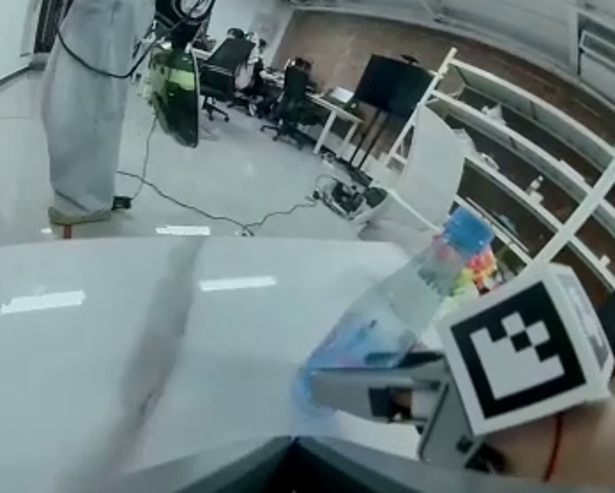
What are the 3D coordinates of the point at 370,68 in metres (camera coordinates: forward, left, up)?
(3.592, -0.895, 2.574)

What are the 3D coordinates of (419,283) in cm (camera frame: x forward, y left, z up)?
(17.5, -7.7, -2.3)

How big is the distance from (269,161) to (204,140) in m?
0.65

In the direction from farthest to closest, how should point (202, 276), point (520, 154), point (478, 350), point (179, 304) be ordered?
point (520, 154), point (202, 276), point (179, 304), point (478, 350)

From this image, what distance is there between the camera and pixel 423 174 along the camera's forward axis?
95.9cm

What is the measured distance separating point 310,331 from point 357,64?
505.6 cm

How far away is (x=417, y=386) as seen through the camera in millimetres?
142

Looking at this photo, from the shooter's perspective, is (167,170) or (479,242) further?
(167,170)

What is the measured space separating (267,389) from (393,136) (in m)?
4.04

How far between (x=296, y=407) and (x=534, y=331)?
225 mm

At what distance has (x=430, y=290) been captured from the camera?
0.17 m

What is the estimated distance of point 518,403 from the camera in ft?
0.28

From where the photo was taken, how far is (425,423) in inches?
5.33

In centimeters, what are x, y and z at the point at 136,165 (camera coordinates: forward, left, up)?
(146.0, 101.4, 53.4)

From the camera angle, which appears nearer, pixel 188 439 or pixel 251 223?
pixel 188 439

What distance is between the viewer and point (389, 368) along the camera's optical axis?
172mm

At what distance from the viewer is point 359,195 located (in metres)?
2.48

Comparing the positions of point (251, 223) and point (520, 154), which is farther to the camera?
point (520, 154)

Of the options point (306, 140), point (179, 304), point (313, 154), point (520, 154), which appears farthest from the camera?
point (306, 140)

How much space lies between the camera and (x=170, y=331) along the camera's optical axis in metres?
0.25

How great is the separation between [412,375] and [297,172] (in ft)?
8.92

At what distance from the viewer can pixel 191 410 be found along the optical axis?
19.0 centimetres

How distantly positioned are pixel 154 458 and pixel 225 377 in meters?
0.10
